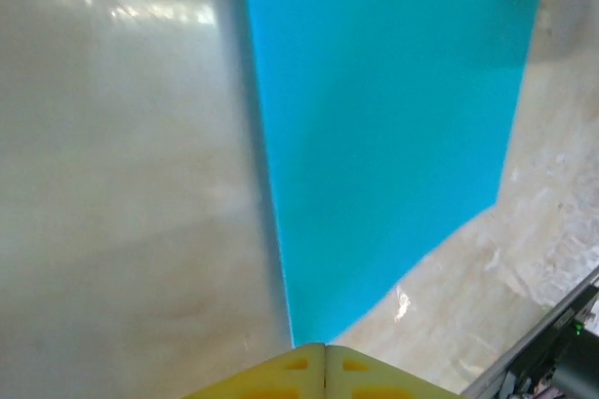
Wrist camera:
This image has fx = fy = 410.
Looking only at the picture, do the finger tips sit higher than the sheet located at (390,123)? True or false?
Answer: false
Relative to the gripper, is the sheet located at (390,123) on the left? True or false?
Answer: false
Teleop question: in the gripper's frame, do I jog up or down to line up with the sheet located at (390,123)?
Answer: up
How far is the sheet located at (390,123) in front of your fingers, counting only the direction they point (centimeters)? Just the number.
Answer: 2.2
